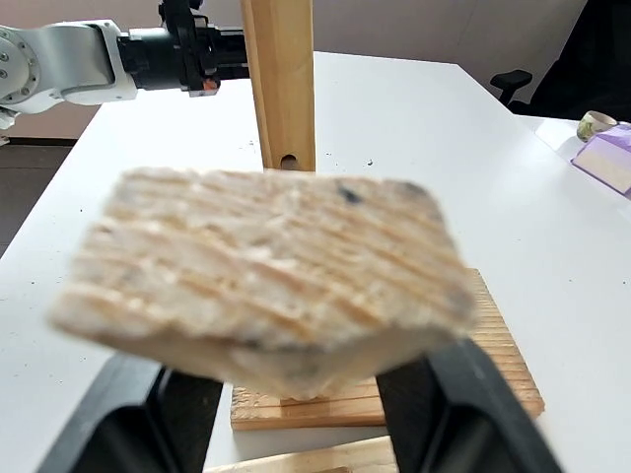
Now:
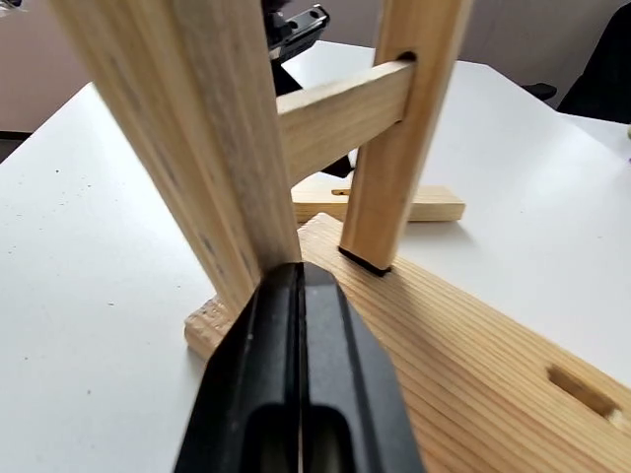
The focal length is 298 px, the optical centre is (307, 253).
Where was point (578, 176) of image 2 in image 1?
[517, 183]
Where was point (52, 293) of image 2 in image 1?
hidden
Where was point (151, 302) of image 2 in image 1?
hidden
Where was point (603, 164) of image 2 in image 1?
[545, 167]
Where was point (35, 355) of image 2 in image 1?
[94, 357]
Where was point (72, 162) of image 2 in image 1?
[92, 200]
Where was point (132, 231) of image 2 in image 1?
hidden
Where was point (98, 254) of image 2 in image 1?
hidden
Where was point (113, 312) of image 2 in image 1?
hidden
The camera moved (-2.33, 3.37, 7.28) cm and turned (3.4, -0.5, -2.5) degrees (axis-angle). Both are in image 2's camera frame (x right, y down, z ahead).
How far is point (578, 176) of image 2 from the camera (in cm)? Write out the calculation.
In image 1: (517, 183)
Lens distortion: small
With the camera's turn undone = (517, 183) rotated by (-3.4, 0.5, 2.5) degrees = (521, 210)
Disparity in x = 521 - 578 = -57 px
Pixels from centre = 521 - 307 = 214 px
Depth = (focal length * move right - pixels from centre * move ahead) / disparity = (298 * (-2.33) - 214 * 7.28) / (-57) = (-694.34 - 1557.92) / (-57) = -2252.26 / (-57) = 39.5 cm
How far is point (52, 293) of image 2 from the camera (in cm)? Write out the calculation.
In image 1: hidden, so can't triangulate
Depth by eye ≈ 18.5 cm
